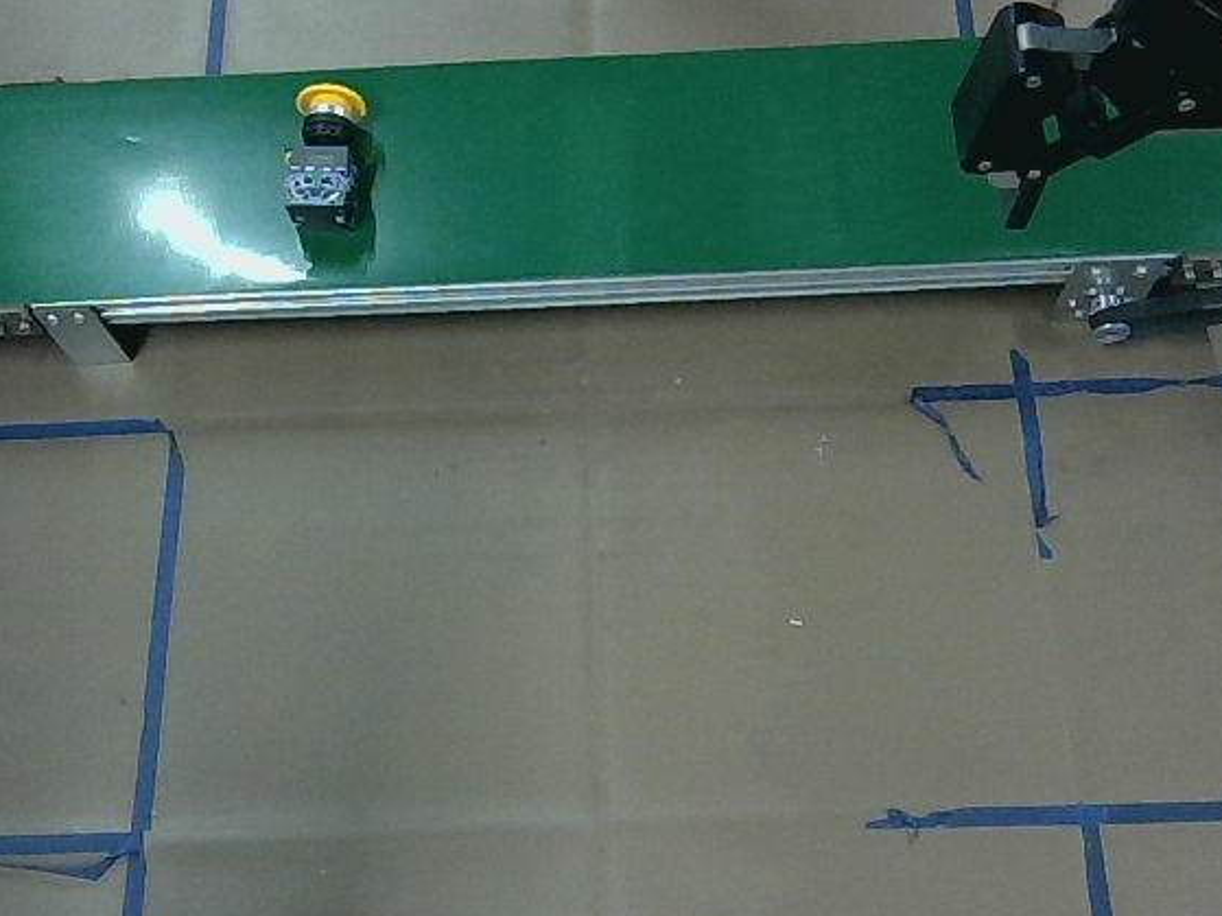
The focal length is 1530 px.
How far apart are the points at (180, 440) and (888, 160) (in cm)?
43.9
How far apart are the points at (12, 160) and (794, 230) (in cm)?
45.8
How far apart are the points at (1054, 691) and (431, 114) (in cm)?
47.5
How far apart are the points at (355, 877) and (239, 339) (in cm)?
32.4
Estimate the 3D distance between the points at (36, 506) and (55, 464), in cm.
2.8
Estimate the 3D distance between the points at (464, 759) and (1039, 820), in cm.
29.6
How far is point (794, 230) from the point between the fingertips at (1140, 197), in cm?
28.9
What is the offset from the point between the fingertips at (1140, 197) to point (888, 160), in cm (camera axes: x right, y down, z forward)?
-3.1, -6.6, 29.5
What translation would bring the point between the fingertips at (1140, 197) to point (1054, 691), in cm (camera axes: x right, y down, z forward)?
4.3, 22.4, 23.2
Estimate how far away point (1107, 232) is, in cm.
83.4
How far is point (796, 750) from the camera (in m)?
0.797
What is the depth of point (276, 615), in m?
0.843
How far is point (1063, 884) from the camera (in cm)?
76.5
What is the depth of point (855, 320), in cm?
90.0
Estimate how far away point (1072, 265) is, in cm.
83.7
